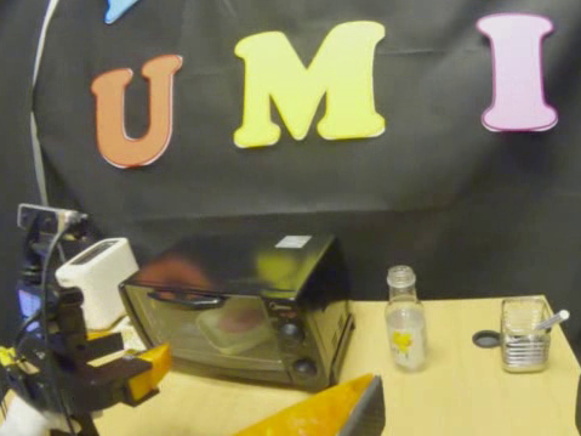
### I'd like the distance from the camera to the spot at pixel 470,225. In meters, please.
I'd estimate 0.780 meters.

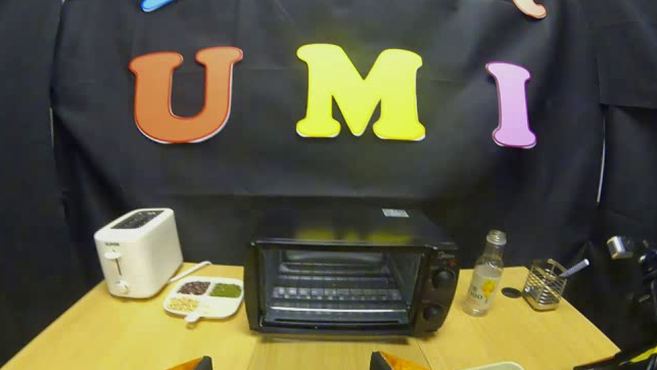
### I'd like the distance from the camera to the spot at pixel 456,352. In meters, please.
I'd estimate 0.428 meters.

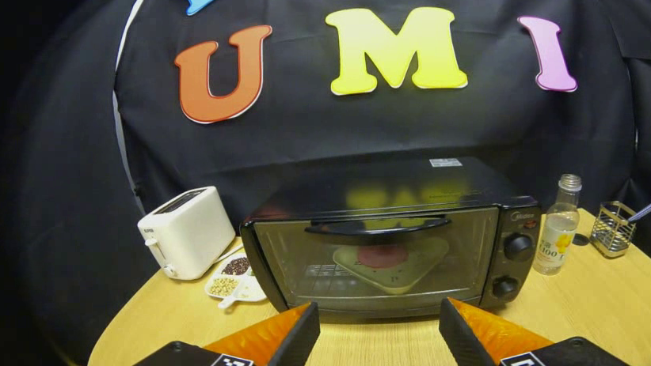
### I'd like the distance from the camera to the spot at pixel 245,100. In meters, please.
I'd estimate 0.576 meters.

